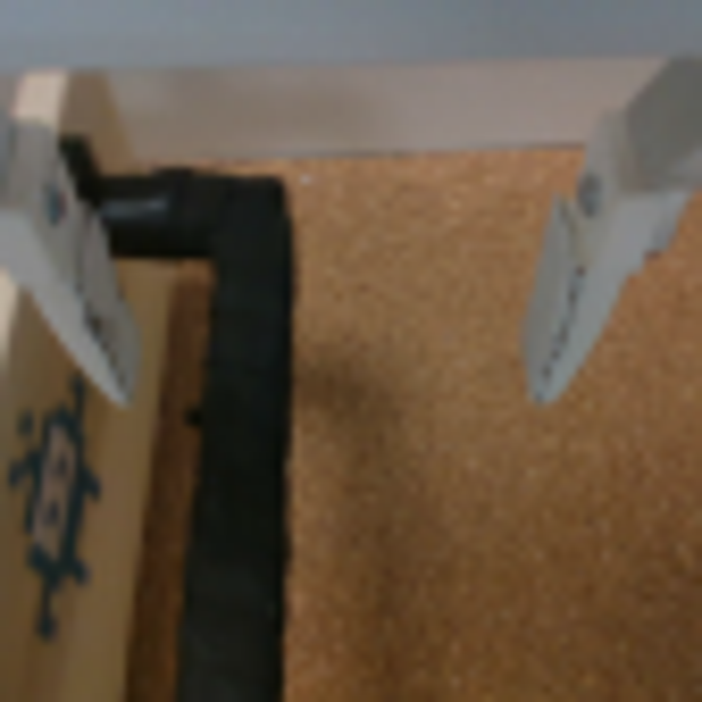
Input: Is there a black handle in this image? (Y/N)
Output: Y
Input: Tell me the distance between the camera and point [321, 221]. Round it.
Output: 50 cm
